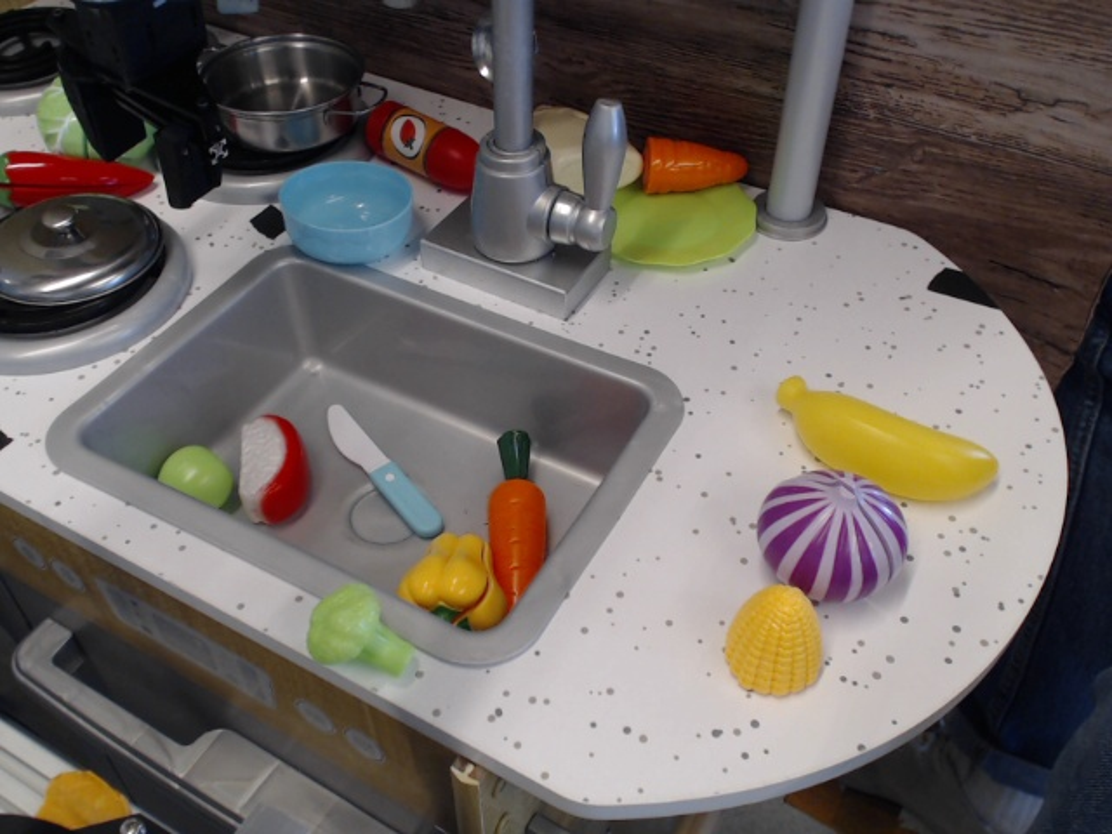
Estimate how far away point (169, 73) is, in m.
0.47
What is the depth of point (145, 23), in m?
0.45
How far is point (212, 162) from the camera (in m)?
0.48
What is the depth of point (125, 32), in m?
0.45
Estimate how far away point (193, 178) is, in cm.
50.7
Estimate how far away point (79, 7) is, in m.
0.43
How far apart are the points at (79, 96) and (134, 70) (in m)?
0.05
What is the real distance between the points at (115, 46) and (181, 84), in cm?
3.1
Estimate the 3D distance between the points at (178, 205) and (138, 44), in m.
0.08
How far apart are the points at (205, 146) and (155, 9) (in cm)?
5.9
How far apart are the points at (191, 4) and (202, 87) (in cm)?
3.6
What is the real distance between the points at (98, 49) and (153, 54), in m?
0.02
